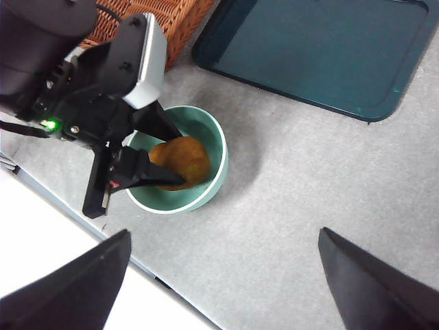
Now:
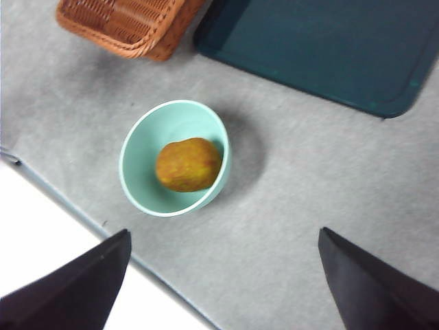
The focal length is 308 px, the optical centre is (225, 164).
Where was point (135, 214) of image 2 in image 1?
[134, 216]
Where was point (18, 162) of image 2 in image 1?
[16, 169]
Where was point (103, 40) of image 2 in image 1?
hidden
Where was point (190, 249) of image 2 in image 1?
[188, 248]
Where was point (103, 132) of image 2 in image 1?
hidden
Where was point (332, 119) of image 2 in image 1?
[321, 123]
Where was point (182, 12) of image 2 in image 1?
[181, 27]
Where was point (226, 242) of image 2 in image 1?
[222, 240]
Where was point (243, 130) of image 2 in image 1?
[238, 135]
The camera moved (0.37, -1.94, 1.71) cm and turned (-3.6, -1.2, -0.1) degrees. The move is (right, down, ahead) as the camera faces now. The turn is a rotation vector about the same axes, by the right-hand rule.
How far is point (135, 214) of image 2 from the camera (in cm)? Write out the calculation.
In image 1: (134, 216)
Lens distortion: small
Without the rotation = (134, 216) rotated by (3.6, 1.2, 0.1) degrees = (142, 196)
Parallax in y = 196 - 214 = -18 px
Pixels from centre = 196 - 164 = 32 px
Depth = (focal length * move down - pixels from centre * move ahead) / parallax = (308 * (-1.94) - 32 * 1.71) / (-18) = (-597.52 - 54.72) / (-18) = -652.24 / (-18) = 36.2 cm
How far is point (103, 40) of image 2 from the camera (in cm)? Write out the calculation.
In image 1: hidden, so can't triangulate
Depth ~ 37.2 cm
